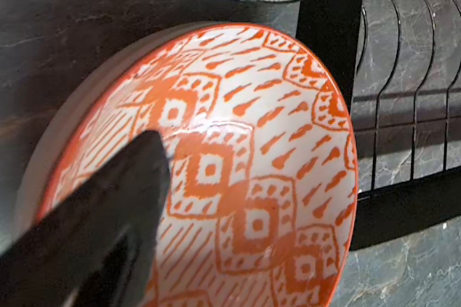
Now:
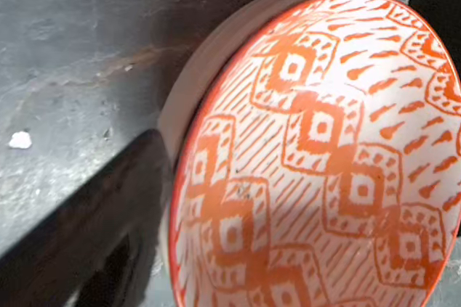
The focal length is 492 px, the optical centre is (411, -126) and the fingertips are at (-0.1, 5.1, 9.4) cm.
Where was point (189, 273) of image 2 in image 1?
out of view
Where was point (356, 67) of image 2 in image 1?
[242, 102]
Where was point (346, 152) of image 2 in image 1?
[238, 190]
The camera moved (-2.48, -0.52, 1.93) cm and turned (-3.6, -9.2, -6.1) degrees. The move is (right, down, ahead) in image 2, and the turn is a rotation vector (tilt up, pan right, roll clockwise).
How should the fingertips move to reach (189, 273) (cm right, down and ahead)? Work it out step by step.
Same point in image 1: out of view, so can't triangulate
Depth by eye ≈ 15.3 cm
Right of the camera ≈ -6.9 cm
Down from the camera ≈ 11.7 cm
From the fingertips = (right, down, depth) − fingertips = (-6.9, 11.7, 15.3) − (-0.1, 5.1, 9.4) = (-6.8, 6.6, 5.9) cm
If I closed now, would that point be between the fingertips? no
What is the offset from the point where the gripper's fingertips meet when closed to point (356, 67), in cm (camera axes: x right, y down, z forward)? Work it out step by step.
Same point in image 1: (242, 102)
Lens distortion: small
With the camera's turn undone = (242, 102) rotated by (3.6, 9.2, 6.1) degrees = (310, 43)
Parallax in x = 310 − 356 = -46 px
Pixels from centre = 310 − 411 = -101 px
Depth = (focal length × move right − pixels from centre × move ahead) / parallax = (492 × (-2.48) − (-101) × 1.93) / (-46) = (-1220.16 − (-194.93)) / (-46) = -1025.23 / (-46) = 22.3 cm
Right of the camera ≈ -2.5 cm
Down from the camera ≈ 8.2 cm
From the fingertips = (right, down, depth) − fingertips = (-2.5, 8.2, 22.3) − (-0.1, 5.1, 9.4) = (-2.4, 3.1, 12.9) cm
If I closed now, would that point be between the fingertips? no
